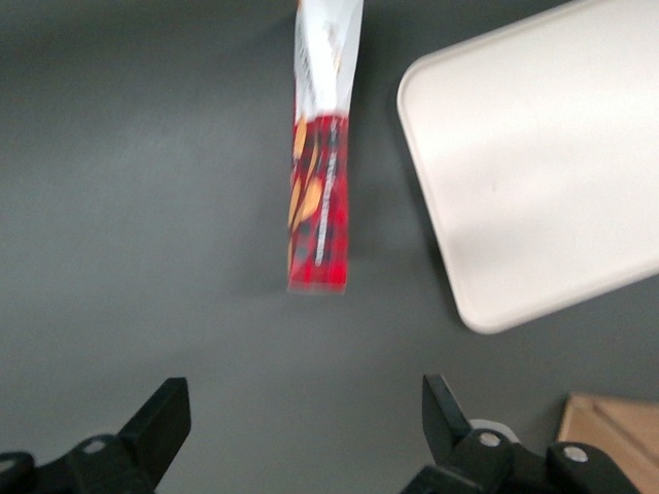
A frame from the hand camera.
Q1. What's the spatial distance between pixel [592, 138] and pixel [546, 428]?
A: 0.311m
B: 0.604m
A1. A: 0.311m

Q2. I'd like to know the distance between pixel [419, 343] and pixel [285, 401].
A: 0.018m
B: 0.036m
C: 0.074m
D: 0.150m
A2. D: 0.150m

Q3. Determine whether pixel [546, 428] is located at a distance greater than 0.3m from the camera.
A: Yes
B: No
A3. A: Yes

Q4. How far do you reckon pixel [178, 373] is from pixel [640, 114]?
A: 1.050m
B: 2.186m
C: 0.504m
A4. C: 0.504m

